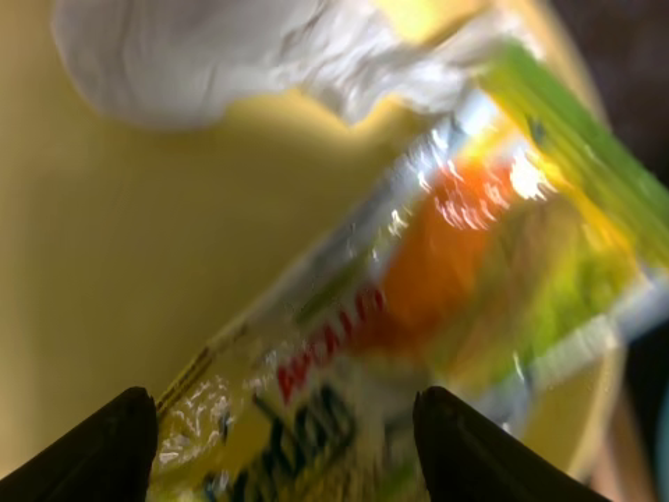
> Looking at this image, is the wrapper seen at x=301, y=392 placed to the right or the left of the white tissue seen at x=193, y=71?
right
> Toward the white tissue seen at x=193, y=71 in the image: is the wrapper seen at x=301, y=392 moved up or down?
up
